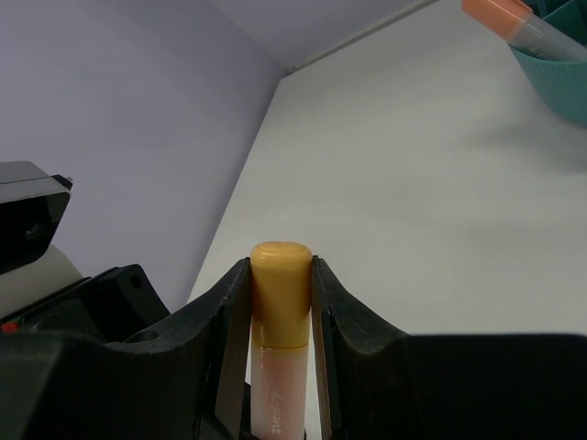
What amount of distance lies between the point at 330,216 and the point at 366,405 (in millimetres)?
427

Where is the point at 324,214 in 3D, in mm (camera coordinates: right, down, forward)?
(39, -12, 486)

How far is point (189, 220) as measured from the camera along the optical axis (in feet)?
2.339

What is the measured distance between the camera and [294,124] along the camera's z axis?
2.156ft

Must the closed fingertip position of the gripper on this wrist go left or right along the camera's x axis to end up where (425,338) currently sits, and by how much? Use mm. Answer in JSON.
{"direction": "right", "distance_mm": 17}

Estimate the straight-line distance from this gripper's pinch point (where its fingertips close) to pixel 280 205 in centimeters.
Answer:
43.3

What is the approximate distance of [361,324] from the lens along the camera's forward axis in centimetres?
8.3

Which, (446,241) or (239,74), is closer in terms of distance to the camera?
(446,241)

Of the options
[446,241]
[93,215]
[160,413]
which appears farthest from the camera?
[93,215]

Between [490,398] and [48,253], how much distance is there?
7.59 inches

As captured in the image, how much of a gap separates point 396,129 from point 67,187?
0.376 m

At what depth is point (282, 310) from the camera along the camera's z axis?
0.139 m

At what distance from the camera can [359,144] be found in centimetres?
48.9

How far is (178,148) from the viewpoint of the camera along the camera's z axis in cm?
69.5

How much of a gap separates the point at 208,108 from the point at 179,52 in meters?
0.114

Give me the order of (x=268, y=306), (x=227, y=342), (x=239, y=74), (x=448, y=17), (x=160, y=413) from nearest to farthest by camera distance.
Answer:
(x=160, y=413)
(x=227, y=342)
(x=268, y=306)
(x=448, y=17)
(x=239, y=74)

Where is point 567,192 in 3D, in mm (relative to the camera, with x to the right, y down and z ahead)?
(206, -23, 272)

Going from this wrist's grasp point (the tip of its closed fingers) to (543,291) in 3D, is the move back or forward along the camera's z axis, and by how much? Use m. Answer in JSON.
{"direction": "forward", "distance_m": 0.109}

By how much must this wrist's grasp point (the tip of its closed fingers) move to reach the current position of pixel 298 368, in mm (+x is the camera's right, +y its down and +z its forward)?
(7, 41, 1)

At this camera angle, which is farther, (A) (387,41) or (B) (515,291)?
(A) (387,41)

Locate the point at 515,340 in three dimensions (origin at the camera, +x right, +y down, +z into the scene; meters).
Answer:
(0.021, 0.011, 0.034)

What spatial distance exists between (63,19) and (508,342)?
750 millimetres

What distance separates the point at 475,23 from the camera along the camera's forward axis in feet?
1.369

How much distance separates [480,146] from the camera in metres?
0.346

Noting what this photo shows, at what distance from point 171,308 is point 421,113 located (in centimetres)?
55.9

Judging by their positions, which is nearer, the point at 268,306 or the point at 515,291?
the point at 268,306

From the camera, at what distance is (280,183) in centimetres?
60.8
